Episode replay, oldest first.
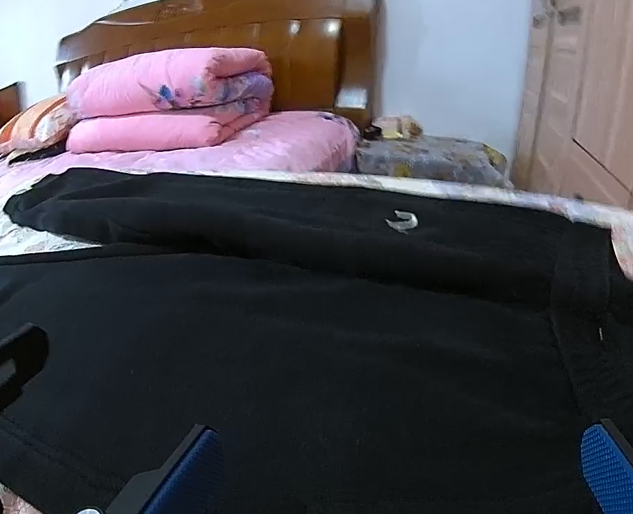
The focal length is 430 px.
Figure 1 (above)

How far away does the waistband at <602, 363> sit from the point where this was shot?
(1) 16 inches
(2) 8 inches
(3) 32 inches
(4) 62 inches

(2)

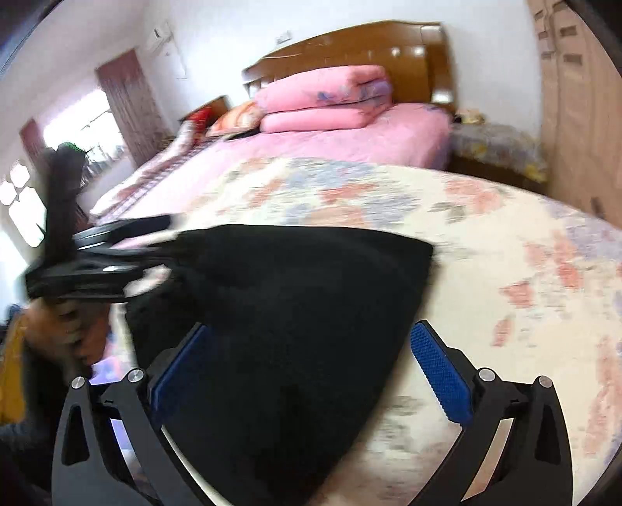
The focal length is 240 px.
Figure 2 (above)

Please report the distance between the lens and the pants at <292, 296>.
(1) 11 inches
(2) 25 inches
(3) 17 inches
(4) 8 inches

(4)

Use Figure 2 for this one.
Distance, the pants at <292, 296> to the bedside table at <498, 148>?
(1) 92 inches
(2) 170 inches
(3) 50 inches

(3)

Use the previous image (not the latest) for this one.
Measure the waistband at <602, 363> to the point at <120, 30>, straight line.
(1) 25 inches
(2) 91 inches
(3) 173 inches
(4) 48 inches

(2)

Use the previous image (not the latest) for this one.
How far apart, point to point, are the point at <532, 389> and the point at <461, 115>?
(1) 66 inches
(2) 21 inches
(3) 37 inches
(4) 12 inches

(1)

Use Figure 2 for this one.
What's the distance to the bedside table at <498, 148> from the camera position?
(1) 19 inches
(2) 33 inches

(2)

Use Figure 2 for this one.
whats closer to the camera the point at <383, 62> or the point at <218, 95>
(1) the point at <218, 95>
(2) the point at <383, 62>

(2)

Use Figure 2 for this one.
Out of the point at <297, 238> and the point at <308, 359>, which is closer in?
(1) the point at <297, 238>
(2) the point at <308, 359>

(2)

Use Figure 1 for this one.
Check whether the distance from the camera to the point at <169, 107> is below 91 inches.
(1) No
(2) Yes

(2)

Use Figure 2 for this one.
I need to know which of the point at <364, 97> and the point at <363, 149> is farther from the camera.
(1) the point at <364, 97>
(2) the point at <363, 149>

(1)

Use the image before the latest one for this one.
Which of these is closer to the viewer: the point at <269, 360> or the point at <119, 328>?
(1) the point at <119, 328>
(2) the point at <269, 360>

(2)

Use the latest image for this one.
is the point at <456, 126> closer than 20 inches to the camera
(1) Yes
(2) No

(2)

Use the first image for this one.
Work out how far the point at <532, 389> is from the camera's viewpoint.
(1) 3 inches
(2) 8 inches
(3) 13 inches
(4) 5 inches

(2)

